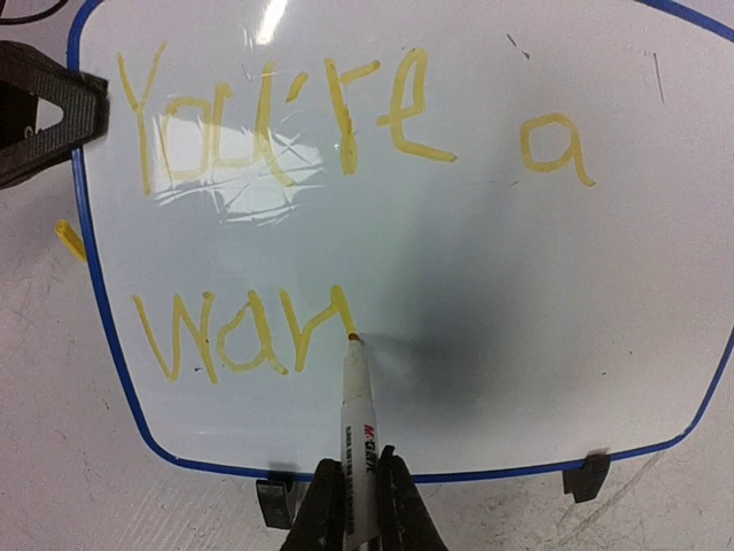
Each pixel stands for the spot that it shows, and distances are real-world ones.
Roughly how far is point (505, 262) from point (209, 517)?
19.7 centimetres

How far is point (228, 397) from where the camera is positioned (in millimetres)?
154

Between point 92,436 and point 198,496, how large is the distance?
0.085m

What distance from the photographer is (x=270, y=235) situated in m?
0.127

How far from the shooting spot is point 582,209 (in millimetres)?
125

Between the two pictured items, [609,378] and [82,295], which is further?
[82,295]

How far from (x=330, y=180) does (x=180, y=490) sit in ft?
0.618

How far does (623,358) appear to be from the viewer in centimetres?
15.0

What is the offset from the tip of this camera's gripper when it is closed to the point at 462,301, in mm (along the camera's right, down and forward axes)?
(35, -43, 45)

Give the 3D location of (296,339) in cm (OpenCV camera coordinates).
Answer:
(-2.3, 2.3, 14.3)

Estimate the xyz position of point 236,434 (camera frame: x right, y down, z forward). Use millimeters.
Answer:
(-55, 71, 163)

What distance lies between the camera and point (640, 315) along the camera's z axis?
0.142 m

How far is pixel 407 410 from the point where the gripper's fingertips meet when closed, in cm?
6.7

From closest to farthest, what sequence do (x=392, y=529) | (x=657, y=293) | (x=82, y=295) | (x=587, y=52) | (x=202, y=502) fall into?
(x=392, y=529), (x=587, y=52), (x=657, y=293), (x=202, y=502), (x=82, y=295)

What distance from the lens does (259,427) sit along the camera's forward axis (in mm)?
162

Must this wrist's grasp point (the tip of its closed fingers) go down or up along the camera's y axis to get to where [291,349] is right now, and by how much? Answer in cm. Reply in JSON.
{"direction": "up", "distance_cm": 2.4}

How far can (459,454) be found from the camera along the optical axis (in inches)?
6.65

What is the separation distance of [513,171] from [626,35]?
0.070m

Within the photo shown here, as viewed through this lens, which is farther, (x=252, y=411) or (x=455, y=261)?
(x=252, y=411)

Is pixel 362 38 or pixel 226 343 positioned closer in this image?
pixel 362 38

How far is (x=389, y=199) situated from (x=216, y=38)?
3.00 inches

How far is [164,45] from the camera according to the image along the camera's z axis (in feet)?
0.332

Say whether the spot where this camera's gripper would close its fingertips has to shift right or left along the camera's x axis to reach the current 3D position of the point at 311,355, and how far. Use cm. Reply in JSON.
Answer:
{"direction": "left", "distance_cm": 2.0}

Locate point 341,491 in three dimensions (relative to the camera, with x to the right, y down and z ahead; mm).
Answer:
(-4, 51, 84)

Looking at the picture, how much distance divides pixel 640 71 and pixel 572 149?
0.144 ft

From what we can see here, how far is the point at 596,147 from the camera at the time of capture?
11.6cm

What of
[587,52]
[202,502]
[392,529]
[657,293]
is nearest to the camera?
[392,529]
